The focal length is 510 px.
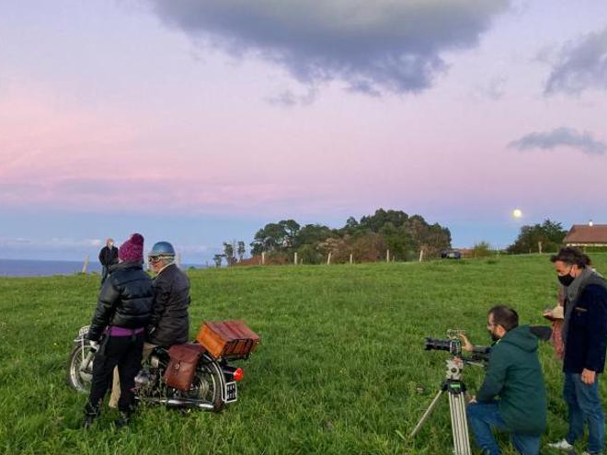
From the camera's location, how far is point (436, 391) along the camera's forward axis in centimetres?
730

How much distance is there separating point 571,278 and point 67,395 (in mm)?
6402

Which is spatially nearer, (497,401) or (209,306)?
(497,401)

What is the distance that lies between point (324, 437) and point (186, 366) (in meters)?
1.83

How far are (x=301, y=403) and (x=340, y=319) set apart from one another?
6.75m

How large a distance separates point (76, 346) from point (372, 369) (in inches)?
175

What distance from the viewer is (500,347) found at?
180 inches

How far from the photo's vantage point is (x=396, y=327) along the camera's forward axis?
1220cm

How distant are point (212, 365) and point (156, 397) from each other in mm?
827

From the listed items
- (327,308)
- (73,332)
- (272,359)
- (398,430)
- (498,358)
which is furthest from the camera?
(327,308)

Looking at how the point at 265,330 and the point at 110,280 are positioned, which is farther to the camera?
the point at 265,330

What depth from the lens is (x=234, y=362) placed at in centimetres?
900

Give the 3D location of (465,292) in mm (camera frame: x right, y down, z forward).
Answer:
(6366, 2566, 19812)

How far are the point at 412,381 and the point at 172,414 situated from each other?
3.62m

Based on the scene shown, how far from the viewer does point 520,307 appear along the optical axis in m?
16.3

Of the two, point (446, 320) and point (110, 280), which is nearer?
point (110, 280)

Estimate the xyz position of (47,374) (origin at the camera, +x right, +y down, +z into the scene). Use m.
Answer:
(-3.94, 2.27, 8.07)

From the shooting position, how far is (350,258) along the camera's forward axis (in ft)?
175

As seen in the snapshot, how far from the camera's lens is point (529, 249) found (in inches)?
2642

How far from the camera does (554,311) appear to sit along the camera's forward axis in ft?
20.0

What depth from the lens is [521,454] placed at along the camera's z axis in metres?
4.98

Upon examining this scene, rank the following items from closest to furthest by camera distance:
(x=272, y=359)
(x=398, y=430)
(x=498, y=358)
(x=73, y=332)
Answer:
1. (x=498, y=358)
2. (x=398, y=430)
3. (x=272, y=359)
4. (x=73, y=332)

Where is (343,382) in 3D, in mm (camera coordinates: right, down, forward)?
(601, 2322, 7621)
